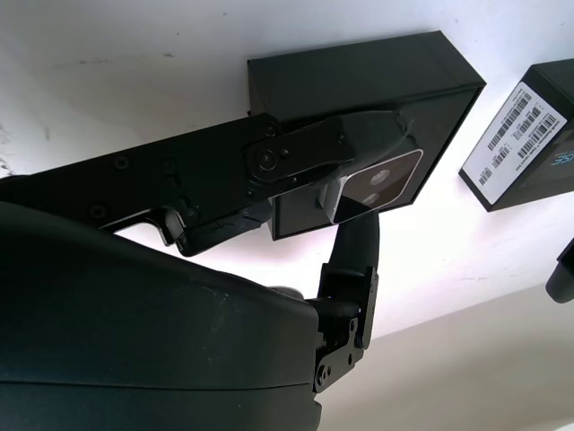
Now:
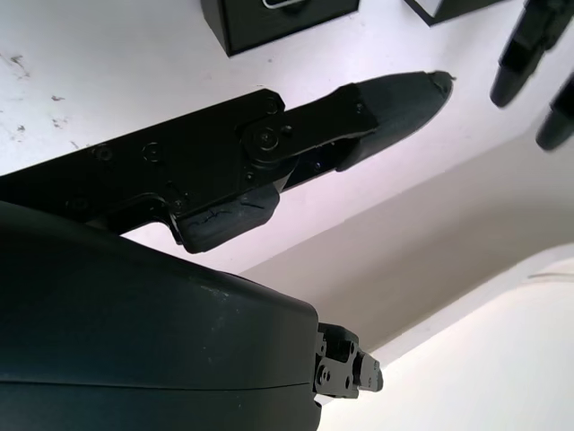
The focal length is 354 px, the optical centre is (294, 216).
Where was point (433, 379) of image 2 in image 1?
out of view
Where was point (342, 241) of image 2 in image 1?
[365, 359]
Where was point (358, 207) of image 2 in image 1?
[387, 329]
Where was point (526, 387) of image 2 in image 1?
out of view
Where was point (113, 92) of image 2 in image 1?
[154, 246]
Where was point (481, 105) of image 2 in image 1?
[532, 251]
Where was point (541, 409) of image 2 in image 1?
out of view
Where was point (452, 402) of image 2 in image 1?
out of view
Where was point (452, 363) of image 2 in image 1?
out of view
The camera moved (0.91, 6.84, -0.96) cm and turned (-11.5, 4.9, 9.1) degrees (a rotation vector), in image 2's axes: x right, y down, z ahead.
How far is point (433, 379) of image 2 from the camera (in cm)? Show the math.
Match in image 1: out of view, so can't triangulate
Estimated depth ~ 85.6 cm
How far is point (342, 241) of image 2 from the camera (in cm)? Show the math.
Match in image 1: (365, 359)
Lens distortion: small
With the camera's turn undone = (365, 359) rotated by (11.5, -4.9, -9.1) degrees = (346, 271)
Disparity in y = 271 - 241 = 30 px
Pixels from centre = 271 - 216 = 55 px
Depth = (focal length * move down - pixels from centre * move ahead) / disparity = (354 * 6.84 - 55 * (-0.96)) / 30 = (2421.36 - (-52.8)) / 30 = 2474.16 / 30 = 82.5 cm
